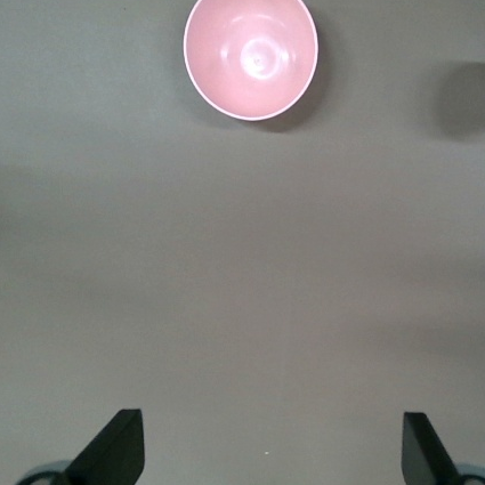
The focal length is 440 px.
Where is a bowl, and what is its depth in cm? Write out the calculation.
Pixel: (251, 42)
Edge pixels: (184, 53), (317, 53)
Size in the image = 317 - 184 = 133 px
Real size ≈ 13.6 cm
Distance from the camera = focal length × real size / size in the image = 440 × 13.6 / 133 = 45.0 cm
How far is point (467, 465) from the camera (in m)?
0.601
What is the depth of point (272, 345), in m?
0.574
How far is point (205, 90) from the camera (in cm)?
45.9
